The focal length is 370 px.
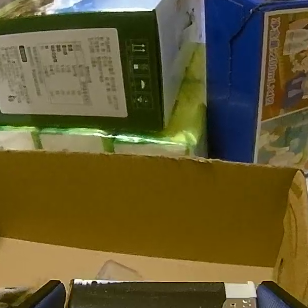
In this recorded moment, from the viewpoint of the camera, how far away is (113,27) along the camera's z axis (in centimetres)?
31.5

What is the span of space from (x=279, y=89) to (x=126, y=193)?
0.176m

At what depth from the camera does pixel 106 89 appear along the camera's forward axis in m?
0.355

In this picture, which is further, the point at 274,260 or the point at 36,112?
the point at 36,112

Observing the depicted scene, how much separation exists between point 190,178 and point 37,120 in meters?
0.194

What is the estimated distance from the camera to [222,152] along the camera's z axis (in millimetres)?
429

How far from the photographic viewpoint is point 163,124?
36.8cm

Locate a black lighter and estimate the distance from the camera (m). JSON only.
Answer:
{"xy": [147, 304], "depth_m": 0.130}

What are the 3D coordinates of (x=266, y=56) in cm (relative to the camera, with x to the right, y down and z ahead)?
(9.9, -8.8, 32.0)

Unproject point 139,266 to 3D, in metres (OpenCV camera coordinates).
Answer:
(-0.015, 0.110, 0.361)

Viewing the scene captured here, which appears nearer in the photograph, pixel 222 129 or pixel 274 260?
pixel 274 260

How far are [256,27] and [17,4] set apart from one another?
0.816 feet

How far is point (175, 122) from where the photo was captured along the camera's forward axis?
1.289 feet

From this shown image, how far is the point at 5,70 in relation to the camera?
366 millimetres

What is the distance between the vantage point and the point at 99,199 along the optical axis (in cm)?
32.7

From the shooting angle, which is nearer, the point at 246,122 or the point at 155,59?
the point at 155,59

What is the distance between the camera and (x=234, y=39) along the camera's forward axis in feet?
1.124

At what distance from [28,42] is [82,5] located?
0.206 feet
